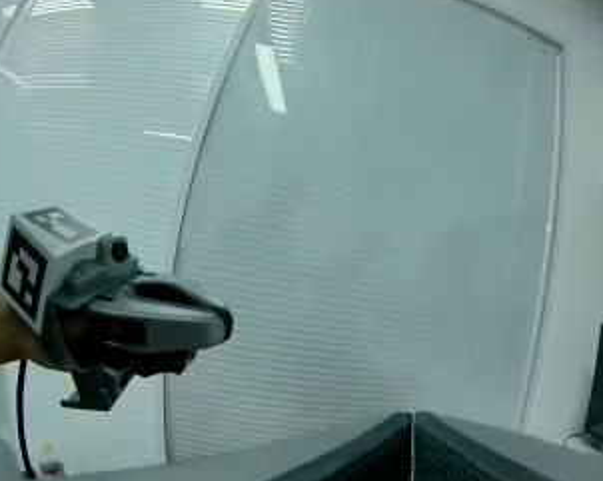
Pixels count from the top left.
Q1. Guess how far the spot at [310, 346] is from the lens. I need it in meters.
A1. It's roughly 0.821 m from the lens.

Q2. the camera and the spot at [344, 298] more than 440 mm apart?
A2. Yep

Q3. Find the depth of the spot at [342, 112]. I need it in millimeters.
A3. Close to 873 mm.

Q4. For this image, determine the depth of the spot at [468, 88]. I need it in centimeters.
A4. It's roughly 86.2 cm from the lens.

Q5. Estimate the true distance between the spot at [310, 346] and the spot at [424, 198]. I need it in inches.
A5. My estimate is 21.2 in.

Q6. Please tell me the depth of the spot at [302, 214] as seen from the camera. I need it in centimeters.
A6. Somewhere near 85.3 cm.

